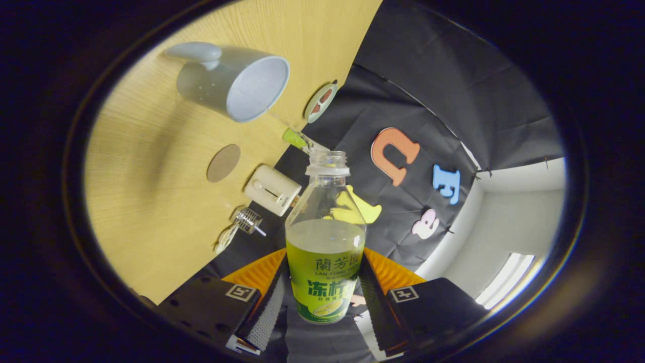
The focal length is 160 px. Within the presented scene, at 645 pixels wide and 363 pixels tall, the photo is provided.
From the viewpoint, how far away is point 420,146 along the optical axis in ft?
2.727

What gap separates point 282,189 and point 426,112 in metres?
0.972

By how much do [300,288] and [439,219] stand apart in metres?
1.196

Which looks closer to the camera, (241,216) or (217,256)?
(241,216)

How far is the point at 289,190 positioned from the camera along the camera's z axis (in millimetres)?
509

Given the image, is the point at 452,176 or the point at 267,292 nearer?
the point at 267,292

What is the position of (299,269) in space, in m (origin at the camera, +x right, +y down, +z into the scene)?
(-0.020, 0.069, 0.099)

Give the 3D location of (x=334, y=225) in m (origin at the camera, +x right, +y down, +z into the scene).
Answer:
(0.005, 0.029, 0.100)

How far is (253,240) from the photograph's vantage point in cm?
78.8

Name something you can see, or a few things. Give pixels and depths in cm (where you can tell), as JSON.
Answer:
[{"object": "open bottle", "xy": [326, 242], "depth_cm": 9.5}, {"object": "wooden table", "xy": [145, 212]}, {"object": "cup", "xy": [237, 82]}, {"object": "round coaster", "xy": [223, 163]}, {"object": "desk", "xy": [145, 166]}]

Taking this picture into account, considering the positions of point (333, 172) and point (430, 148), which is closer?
point (333, 172)

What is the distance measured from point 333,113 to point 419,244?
3.590 feet

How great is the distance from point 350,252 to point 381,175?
0.791m

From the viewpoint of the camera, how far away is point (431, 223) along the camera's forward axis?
0.927 m

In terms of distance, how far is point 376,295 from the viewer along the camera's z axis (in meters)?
0.070

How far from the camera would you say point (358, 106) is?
73.2 centimetres

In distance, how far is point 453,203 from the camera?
0.943 meters

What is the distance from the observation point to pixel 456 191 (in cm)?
93.1
